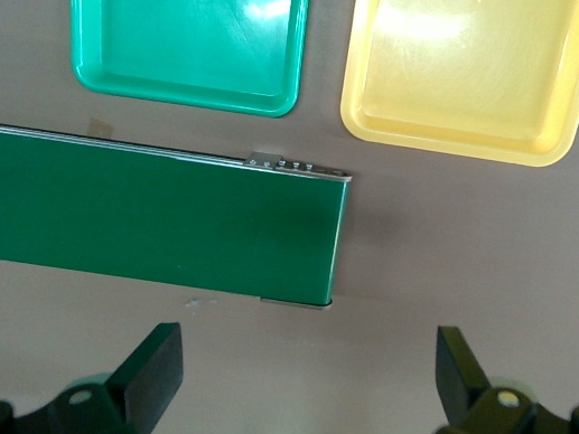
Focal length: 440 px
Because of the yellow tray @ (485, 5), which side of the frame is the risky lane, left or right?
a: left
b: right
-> b: right
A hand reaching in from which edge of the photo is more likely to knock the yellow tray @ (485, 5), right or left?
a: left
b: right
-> b: right
